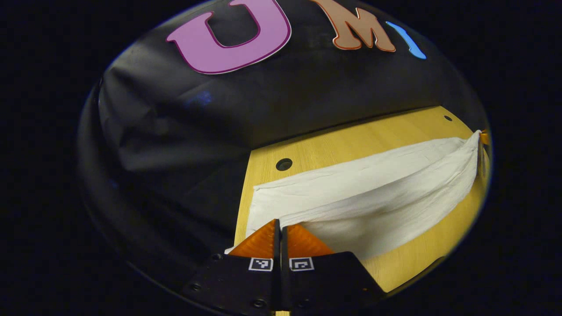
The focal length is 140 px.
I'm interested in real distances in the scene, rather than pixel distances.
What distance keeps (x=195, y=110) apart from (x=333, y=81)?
40.1cm

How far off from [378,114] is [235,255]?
57.9 centimetres

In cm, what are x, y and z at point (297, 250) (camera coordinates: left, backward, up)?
(-1.2, -8.0, -7.2)

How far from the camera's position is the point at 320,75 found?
0.953ft

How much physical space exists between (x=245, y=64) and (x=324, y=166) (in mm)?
368

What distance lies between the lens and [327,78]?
298 mm

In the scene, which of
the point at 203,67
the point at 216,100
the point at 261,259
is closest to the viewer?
the point at 261,259

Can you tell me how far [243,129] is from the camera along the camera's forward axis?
1.412 feet

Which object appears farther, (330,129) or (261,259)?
(330,129)

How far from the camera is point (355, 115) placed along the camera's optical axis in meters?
0.41

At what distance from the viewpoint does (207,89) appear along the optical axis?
0.940 ft

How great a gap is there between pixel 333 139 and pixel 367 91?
0.720 ft

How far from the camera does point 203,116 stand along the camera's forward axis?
14.01 inches

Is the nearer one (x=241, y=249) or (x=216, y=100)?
(x=241, y=249)

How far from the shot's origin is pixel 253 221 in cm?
31.6

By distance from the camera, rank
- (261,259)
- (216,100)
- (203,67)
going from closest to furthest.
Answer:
(261,259) → (203,67) → (216,100)

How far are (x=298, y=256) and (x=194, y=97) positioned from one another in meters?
0.43

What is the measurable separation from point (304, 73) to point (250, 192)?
40.6 cm

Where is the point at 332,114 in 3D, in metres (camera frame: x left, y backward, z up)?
(-0.161, -0.402, 0.165)

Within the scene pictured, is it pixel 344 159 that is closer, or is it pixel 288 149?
pixel 344 159

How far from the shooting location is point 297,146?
1.595 ft

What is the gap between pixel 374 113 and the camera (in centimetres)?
39.7

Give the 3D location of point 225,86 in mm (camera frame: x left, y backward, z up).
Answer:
(143, -293, 215)
